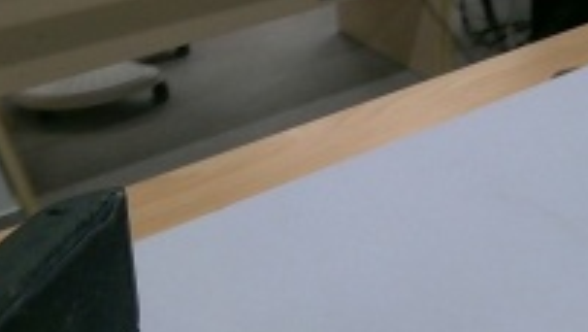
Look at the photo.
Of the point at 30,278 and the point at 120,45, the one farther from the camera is the point at 120,45.
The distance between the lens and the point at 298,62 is 196 centimeters.
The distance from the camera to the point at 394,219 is 37 centimeters.
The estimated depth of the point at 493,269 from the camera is 33 centimeters.
